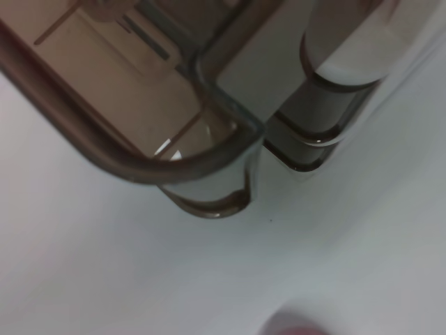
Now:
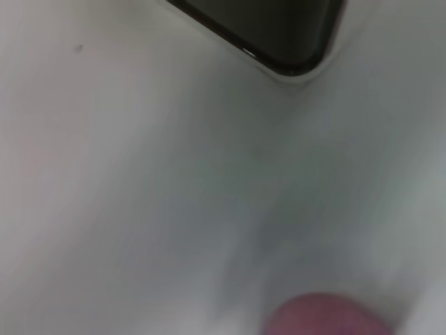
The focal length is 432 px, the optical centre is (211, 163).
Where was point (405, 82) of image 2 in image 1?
[380, 182]
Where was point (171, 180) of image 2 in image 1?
[208, 233]
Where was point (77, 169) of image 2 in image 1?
[141, 218]
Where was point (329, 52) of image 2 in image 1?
[328, 160]
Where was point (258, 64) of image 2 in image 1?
[277, 159]
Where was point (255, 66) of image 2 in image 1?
[275, 159]
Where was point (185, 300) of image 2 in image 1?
[209, 320]
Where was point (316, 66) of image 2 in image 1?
[318, 167]
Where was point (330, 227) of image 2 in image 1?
[318, 280]
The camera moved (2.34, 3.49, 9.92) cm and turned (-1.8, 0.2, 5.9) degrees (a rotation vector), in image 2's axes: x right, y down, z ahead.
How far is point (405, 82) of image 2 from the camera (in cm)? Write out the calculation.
In image 1: (380, 182)
Lens distortion: small
Without the rotation = (380, 182) rotated by (1.8, -0.2, -5.9) degrees = (379, 151)
Disparity in y = 151 - 82 = 69 px
Pixels from centre = 151 - 163 = -12 px
Depth = (focal length * move down - pixels from centre * move ahead) / disparity = (432 * 3.49 - (-12) * 9.92) / 69 = (1507.68 - (-119.04)) / 69 = 1626.72 / 69 = 23.6 cm
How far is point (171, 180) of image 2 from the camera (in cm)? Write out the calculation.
In image 1: (208, 233)
Lens distortion: small
Without the rotation = (208, 233) rotated by (1.8, -0.2, -5.9) degrees = (213, 219)
Disparity in x = 213 - 171 = 42 px
Pixels from centre = 213 - 211 = 2 px
Depth = (focal length * move right - pixels from centre * move ahead) / disparity = (432 * 2.34 - 2 * 9.92) / 42 = (1010.88 - 19.84) / 42 = 991.04 / 42 = 23.6 cm
